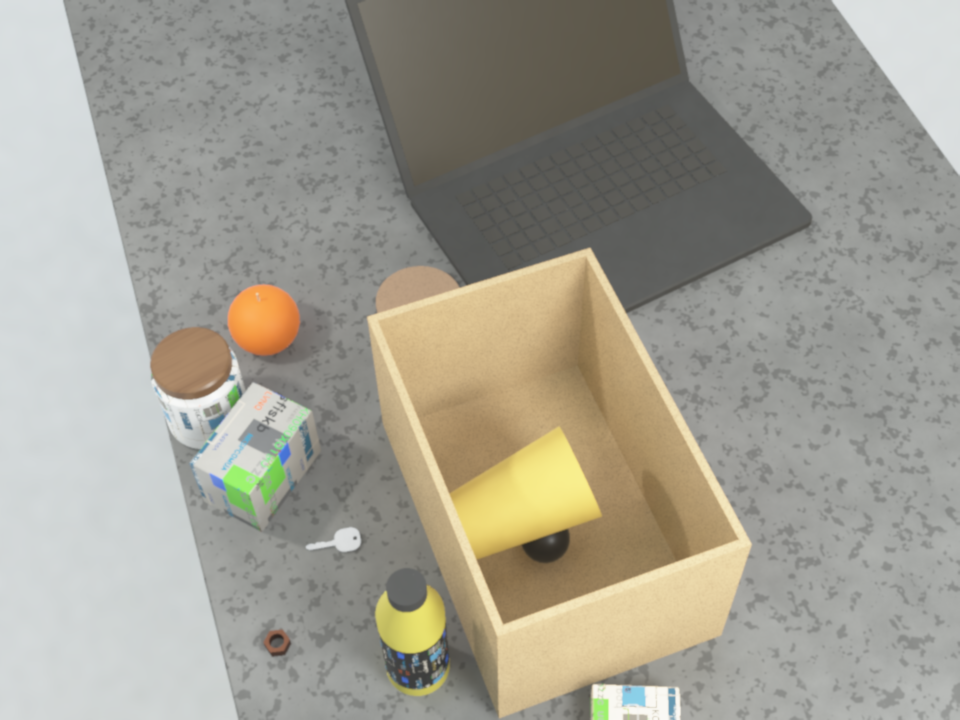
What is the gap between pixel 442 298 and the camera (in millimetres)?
1117

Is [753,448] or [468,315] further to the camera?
[753,448]

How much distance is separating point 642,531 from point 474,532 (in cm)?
17.4

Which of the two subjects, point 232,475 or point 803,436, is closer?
point 232,475

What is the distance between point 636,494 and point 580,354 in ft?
0.475

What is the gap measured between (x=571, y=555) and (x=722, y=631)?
0.143 metres

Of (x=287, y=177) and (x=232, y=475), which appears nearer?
(x=232, y=475)

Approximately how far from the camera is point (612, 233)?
1.357 m

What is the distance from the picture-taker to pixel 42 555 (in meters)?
2.025

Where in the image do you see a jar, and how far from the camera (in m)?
[195,382], 1.160 m

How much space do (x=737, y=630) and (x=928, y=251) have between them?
0.468 metres

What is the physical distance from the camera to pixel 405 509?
1198mm

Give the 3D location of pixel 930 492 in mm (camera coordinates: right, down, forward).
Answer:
(403, 118, 1198)

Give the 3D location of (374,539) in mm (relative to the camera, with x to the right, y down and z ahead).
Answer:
(-93, 158, 1181)

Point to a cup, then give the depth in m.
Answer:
(525,497), 1.079 m

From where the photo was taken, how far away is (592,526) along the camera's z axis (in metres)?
1.181

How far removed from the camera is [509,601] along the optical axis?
114.3 cm

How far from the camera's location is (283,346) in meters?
1.270

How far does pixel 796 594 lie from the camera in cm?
114.5
